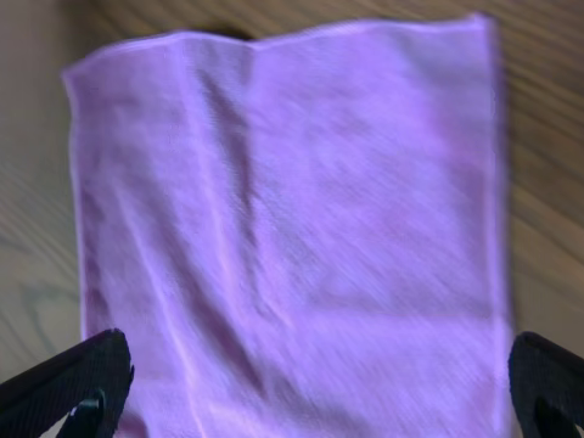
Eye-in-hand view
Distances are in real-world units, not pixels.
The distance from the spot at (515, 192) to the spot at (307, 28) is 6.0 inches.
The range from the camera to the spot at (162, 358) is 11.3 inches.
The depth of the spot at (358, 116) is 9.0 inches.
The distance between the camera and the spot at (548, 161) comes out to 7.8 inches.
